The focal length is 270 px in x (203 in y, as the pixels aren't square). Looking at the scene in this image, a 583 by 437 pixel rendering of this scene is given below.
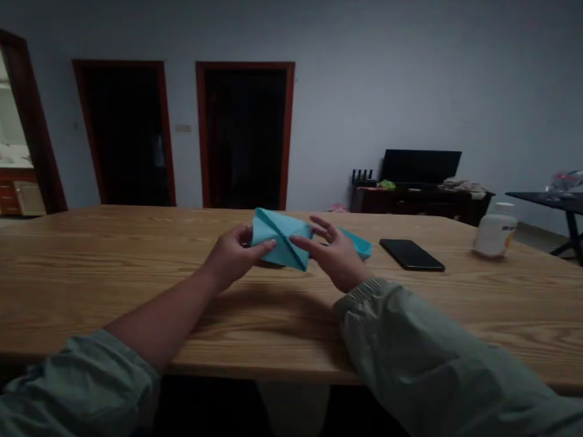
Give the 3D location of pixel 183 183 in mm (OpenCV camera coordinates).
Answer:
(-1101, -464, 2670)

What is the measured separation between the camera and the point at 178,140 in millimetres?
2474

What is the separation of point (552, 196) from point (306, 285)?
2.03 m

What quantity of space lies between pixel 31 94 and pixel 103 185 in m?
1.14

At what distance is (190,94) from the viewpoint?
2.32 m

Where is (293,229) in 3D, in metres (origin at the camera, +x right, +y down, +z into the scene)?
(0.002, 0.022, 0.419)

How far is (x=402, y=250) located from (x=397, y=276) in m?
0.14

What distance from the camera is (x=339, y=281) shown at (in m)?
0.37

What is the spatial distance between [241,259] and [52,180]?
2.85 m

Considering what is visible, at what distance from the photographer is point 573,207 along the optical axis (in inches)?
65.30

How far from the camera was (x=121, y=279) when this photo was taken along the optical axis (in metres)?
0.43

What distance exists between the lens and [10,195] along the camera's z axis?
2315mm

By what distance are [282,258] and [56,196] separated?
291.1 cm

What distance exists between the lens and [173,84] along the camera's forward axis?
2.27 meters

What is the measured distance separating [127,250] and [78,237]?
18.4cm

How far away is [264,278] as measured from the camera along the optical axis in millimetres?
460

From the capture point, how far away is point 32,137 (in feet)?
6.59

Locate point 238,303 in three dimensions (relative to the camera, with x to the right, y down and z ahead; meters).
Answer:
(-0.079, 0.166, 0.398)
